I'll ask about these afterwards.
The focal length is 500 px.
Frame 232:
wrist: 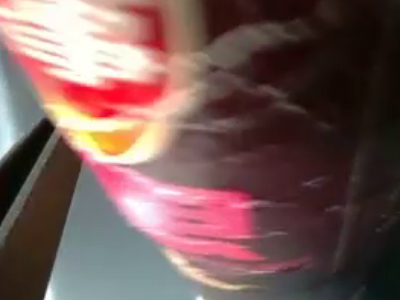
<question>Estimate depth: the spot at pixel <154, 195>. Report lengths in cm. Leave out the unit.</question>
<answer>7.4</answer>
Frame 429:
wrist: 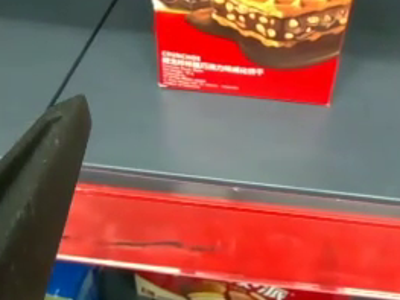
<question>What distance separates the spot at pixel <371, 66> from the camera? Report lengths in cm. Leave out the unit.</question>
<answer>29.2</answer>
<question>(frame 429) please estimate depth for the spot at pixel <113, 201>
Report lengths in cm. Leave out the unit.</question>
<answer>23.7</answer>
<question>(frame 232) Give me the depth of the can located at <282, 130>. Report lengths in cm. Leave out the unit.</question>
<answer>5.9</answer>
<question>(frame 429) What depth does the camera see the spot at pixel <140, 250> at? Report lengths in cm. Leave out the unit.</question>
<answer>24.6</answer>
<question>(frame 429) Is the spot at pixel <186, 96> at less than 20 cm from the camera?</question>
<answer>nope</answer>
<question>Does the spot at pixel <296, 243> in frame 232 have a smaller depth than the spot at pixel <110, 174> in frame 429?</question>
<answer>yep</answer>
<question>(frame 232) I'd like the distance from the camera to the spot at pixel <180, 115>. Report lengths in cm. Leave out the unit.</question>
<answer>5.7</answer>
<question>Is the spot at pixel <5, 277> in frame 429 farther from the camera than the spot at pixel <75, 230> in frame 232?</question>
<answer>nope</answer>
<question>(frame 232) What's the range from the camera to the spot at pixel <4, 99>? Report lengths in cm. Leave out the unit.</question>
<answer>25.2</answer>
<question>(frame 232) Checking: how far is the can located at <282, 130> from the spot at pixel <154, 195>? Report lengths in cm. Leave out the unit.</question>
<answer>2.4</answer>
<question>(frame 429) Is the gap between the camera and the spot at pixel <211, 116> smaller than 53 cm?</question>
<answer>yep</answer>
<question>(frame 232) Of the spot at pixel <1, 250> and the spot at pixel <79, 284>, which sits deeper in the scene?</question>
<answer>spot at pixel <79, 284></answer>
